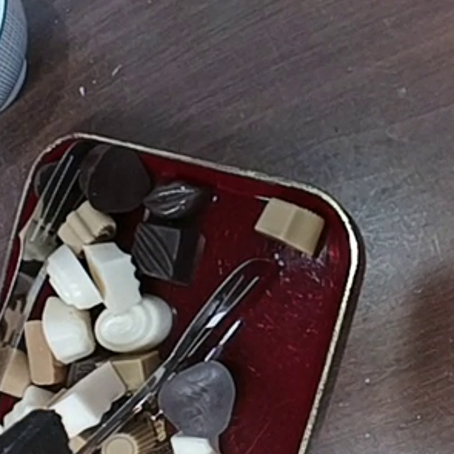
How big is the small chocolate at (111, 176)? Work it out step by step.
Actual size ≈ 3.3 cm
Opposite edges: (96, 148), (130, 210)
Size in pixels = √((130 - 96)² + (210 - 148)²) = 71 px
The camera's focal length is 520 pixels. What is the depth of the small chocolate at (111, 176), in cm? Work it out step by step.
Distance = focal length × actual size / size in pixels = 520 × 3.3 / 71 = 24.2 cm
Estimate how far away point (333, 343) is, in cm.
19.4
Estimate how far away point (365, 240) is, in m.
0.222
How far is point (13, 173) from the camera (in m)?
0.274
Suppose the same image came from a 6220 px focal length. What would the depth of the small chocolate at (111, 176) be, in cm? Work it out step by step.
Distance = focal length × actual size / size in pixels = 6220 × 3.3 / 71 = 289.1 cm
